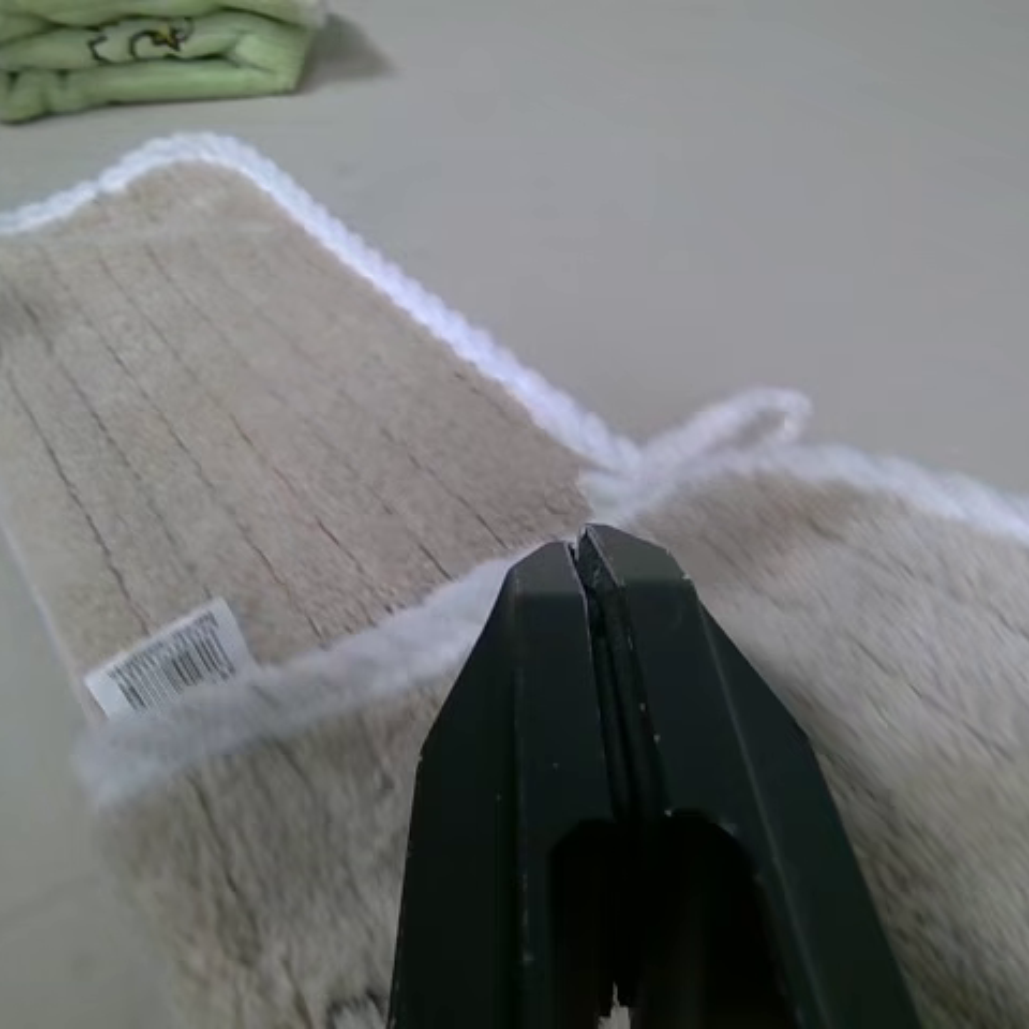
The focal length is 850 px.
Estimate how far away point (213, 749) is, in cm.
9.7
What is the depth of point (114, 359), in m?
0.19
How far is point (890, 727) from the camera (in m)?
0.09
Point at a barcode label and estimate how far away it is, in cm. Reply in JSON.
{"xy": [168, 654], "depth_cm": 11.5}
